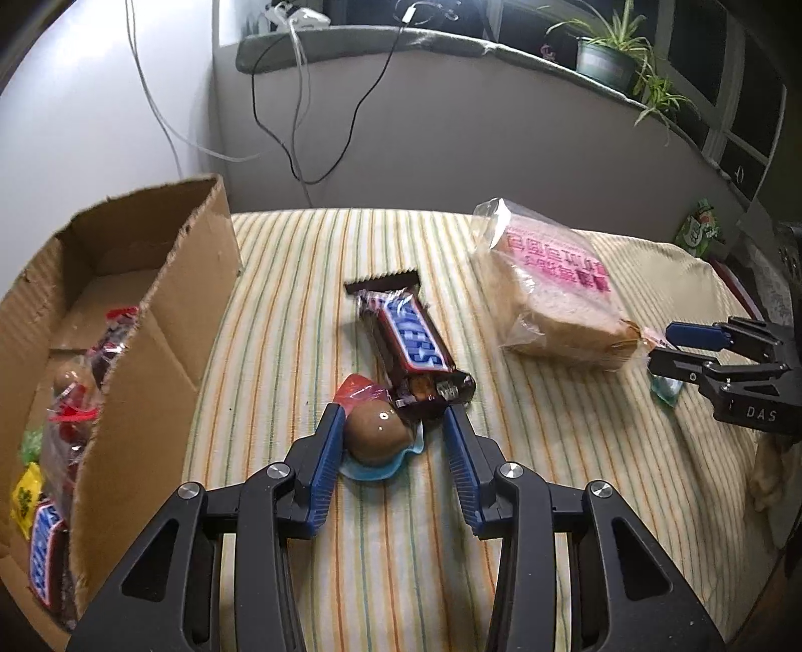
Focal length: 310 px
Getting the cardboard box at (157, 250) to the brown egg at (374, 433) means moving it which way on screen, right or left?
A. right
B. left
A. right
camera-relative depth of the brown egg versus the cardboard box at (157, 250): farther or closer?
A. farther
B. closer
B. closer
Is the brown egg less wide than 40 millimetres?
A. Yes
B. No
A. Yes
On the screen, which way vertically is the cardboard box at (157, 250) from the brown egg? Up or down?
A. down
B. up
B. up
